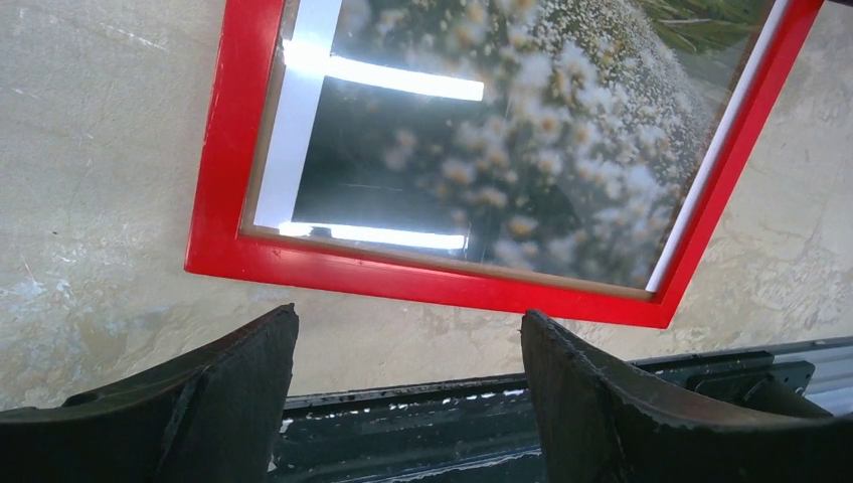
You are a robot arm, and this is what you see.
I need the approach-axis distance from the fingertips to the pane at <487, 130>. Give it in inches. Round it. Around 5 inches to go.
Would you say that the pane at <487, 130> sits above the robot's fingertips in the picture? Yes.
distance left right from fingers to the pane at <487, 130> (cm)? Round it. Roughly 4 centimeters to the right for the pane at <487, 130>.
